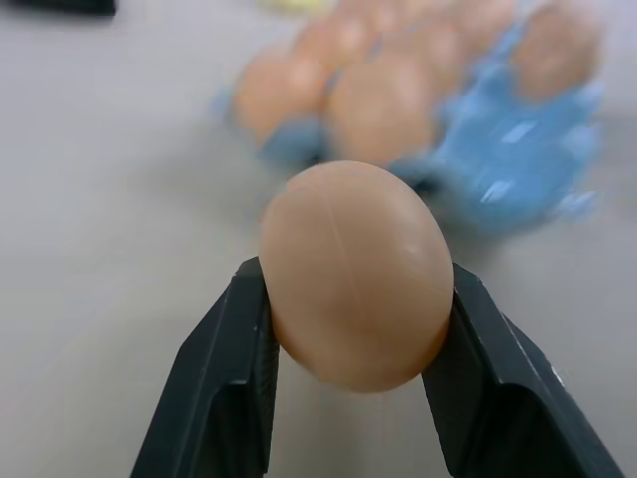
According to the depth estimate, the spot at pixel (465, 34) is 193mm from the camera.
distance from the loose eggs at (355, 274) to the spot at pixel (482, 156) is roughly 105mm
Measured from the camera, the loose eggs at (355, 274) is 68mm away.
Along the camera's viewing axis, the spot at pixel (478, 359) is 61mm out.
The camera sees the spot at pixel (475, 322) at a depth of 66mm.
